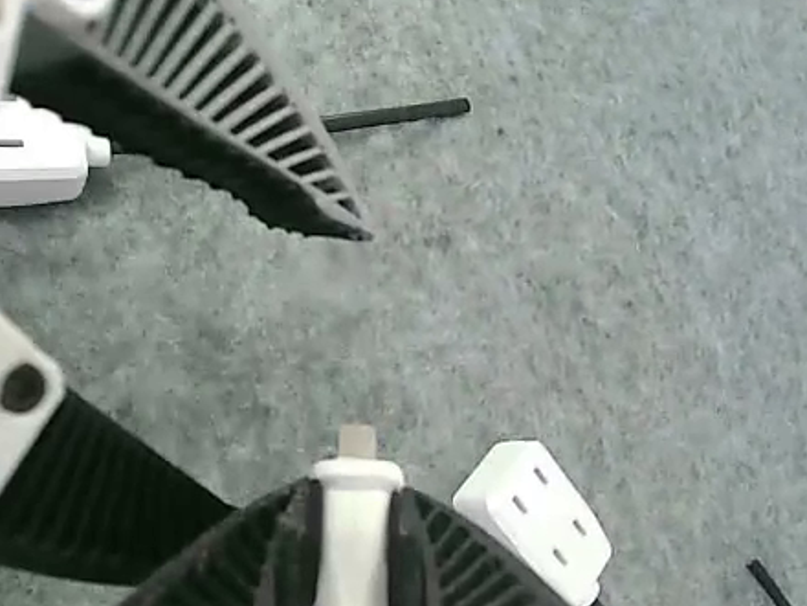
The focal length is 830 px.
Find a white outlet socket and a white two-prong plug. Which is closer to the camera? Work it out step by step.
White outlet socket: at (540, 518), depth ≈ 24.7 cm
White two-prong plug: at (354, 564), depth ≈ 11.7 cm
Depths: 11.7 < 24.7
Closer to the camera: white two-prong plug
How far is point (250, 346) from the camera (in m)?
0.241
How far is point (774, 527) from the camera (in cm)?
32.4
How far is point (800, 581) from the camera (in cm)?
32.4
